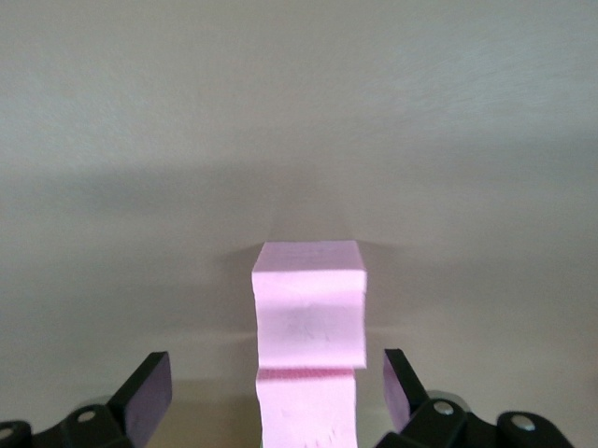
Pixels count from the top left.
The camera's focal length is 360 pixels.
Prompt: Along the viewing direction, how far away is the pink block near [306, 405]? I need it in mm.
Response: 220 mm

Prompt: Right or left: which way to slide the gripper toward the pink block near [306, 405]?
Response: right

Prompt: To point my fingers straight at the pink block near [306, 405], up or down in my image?
Response: down

